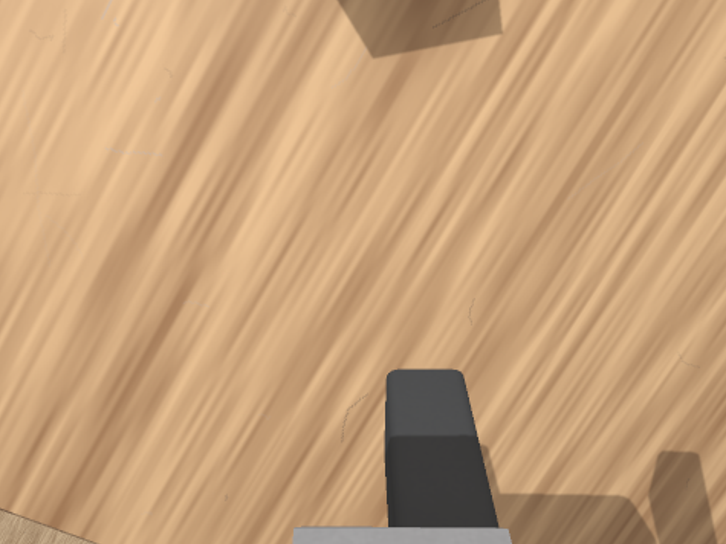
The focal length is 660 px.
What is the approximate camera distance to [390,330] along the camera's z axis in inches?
6.53

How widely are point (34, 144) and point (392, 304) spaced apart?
88mm

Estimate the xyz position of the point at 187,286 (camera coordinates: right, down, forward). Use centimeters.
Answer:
(-4.1, 0.3, 15.2)

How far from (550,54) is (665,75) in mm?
31

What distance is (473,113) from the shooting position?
0.511 ft

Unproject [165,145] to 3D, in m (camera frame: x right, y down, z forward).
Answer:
(-0.043, -0.028, 0.143)

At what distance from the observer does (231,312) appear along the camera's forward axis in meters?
0.156

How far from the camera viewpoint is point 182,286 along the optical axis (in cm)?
15.2

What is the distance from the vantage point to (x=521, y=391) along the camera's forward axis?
17.8 cm

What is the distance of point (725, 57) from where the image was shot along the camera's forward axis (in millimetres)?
165

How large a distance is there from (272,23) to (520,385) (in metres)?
0.110

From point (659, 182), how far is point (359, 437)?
0.330 ft

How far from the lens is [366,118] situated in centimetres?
15.1

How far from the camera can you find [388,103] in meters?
0.151

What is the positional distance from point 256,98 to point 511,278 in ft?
0.252

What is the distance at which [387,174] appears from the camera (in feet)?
0.510

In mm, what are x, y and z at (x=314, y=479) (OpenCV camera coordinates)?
(-13, 54, 172)
